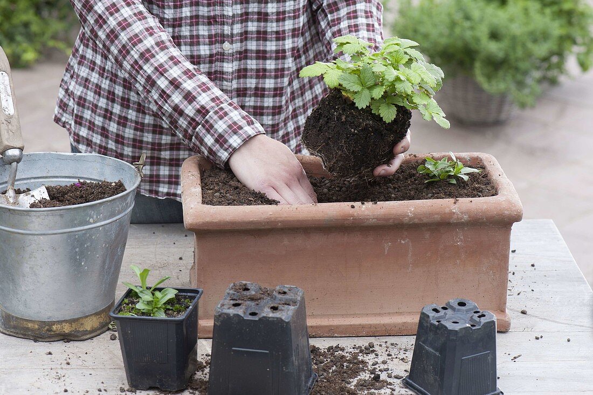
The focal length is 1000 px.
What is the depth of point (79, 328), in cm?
115.3
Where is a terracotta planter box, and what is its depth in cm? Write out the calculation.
Pixel: (357, 253)
Opposite edges: (195, 251), (506, 255)
Size in the image = √((506 - 195)² + (255 - 251)²) = 311 px
Physical size ≈ 36.1 cm
Depth = focal length · physical size / size in the image = 1000 · 36.1 / 311 = 116.1 cm
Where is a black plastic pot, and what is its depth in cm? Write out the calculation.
Pixel: (260, 343)
Opposite edges: (259, 286), (260, 394)
Size in the image = √((260 - 259)² + (394 - 286)²) = 108 px
Physical size ≈ 11.0 cm
Depth = focal length · physical size / size in the image = 1000 · 11.0 / 108 = 101.9 cm
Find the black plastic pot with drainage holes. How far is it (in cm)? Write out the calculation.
Pixel: (159, 346)
Opposite edges: (141, 388), (185, 288)
Size in the image = √((185 - 141)² + (388 - 288)²) = 109 px
Physical size ≈ 11.5 cm
Depth = focal length · physical size / size in the image = 1000 · 11.5 / 109 = 105.5 cm
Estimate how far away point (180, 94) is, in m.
1.249
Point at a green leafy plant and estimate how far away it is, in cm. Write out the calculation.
Pixel: (383, 77)
Opposite edges: (304, 67), (435, 92)
Size in the image = √((435 - 304)² + (92 - 67)²) = 133 px
Physical size ≈ 15.7 cm
Depth = focal length · physical size / size in the image = 1000 · 15.7 / 133 = 118.0 cm
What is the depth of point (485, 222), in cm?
114.7
